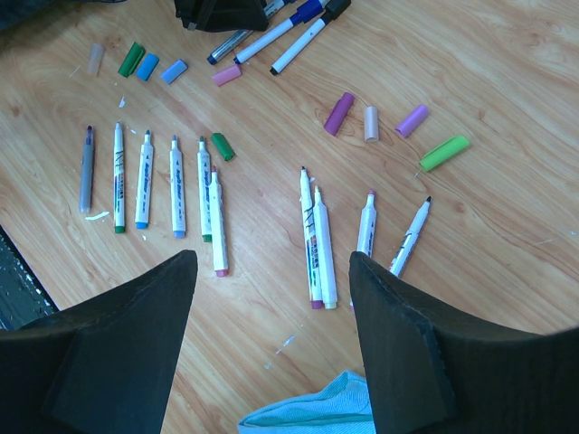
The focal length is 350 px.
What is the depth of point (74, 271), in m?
0.41
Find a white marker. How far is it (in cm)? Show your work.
Location: (320, 212)
Edge pixels: (316, 186), (331, 308)
Span in pixels = √((331 − 316)² + (308 − 186)²) = 123 px
Actual span ≈ 11.2 cm
Distance = focal length × actual span ÷ span in pixels = 350 × 11.2 ÷ 123 = 31.9 cm
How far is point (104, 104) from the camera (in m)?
0.42
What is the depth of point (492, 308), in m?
0.28
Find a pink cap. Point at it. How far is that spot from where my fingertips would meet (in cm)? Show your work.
Where the fingertips would meet: at (271, 261), depth ≈ 14.9 cm
Pink cap: at (230, 72), depth ≈ 37.0 cm
Ahead = object depth − fingertip depth = 37.0 − 14.9 = 22.1 cm
Right of the fingertips ≈ -5.3 cm
Down from the fingertips ≈ -16.9 cm
Distance = √(ahead² + right² + down²) = √(22.1² + (-5.3)² + (-16.9)²) = 28.3 cm
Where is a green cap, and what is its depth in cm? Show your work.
Location: (457, 144)
Edge pixels: (420, 166), (466, 138)
Span in pixels = √((466 − 420)² + (166 − 138)²) = 54 px
Actual span ≈ 4.3 cm
Distance = focal length × actual span ÷ span in pixels = 350 × 4.3 ÷ 54 = 27.9 cm
